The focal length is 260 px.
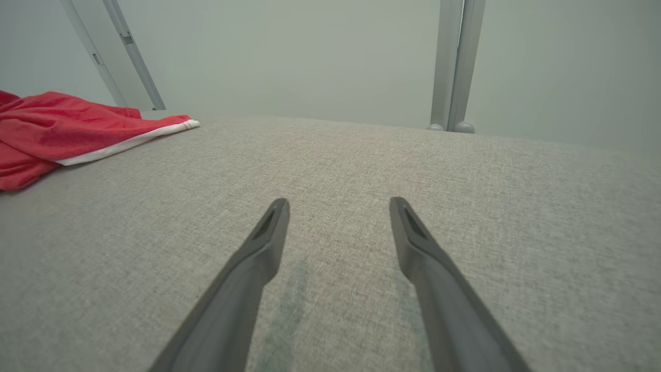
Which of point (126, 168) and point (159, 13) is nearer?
point (126, 168)

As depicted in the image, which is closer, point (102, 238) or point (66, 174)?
point (102, 238)

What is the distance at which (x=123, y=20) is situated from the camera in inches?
29.72

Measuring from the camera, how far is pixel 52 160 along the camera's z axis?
0.239 meters

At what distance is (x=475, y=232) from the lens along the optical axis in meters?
0.122

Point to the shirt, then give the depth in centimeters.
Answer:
(62, 129), 23.4 centimeters

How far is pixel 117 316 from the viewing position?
10.7cm

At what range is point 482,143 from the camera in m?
0.204

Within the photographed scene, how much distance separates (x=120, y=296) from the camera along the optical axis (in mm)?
116

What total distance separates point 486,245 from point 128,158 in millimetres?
310

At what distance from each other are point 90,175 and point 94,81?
2.564 feet

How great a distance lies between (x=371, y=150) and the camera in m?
0.210

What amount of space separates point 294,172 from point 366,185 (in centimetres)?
5.5

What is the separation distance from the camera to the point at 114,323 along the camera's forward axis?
105 millimetres

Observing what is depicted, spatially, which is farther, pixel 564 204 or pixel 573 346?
pixel 564 204

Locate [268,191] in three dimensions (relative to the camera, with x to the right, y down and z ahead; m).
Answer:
(-0.041, 0.005, 0.169)

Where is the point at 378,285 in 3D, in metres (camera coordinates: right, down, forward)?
(0.020, 0.042, 0.105)

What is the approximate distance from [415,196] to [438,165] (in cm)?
4.3
